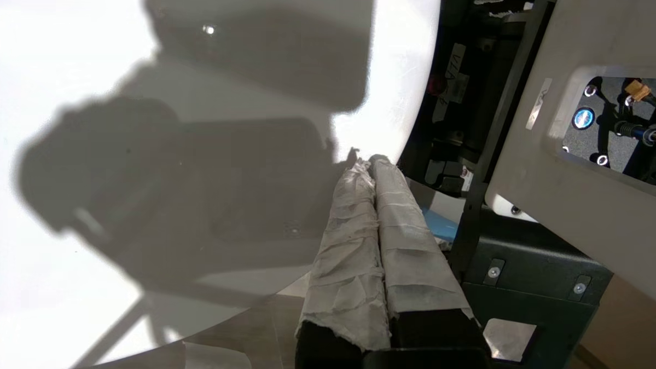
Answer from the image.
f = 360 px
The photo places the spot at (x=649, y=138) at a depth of 0.302 metres.
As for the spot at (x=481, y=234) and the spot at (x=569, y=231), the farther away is the spot at (x=481, y=234).
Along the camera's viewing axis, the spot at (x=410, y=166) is 0.564 metres out.
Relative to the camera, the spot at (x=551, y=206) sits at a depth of 0.246 metres.
